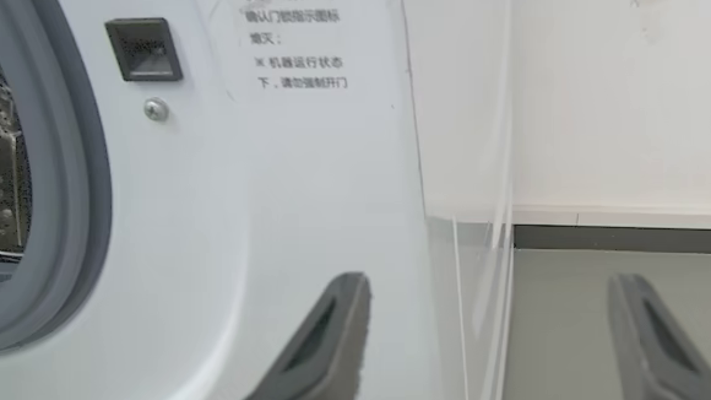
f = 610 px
How far is point (631, 128) from me, looking through this camera in m? Approx. 0.783 metres.
dist point (631, 128) to point (418, 61) in m? Approx. 0.677 metres.
depth of point (383, 275)
Use m. Approx. 0.240 metres.
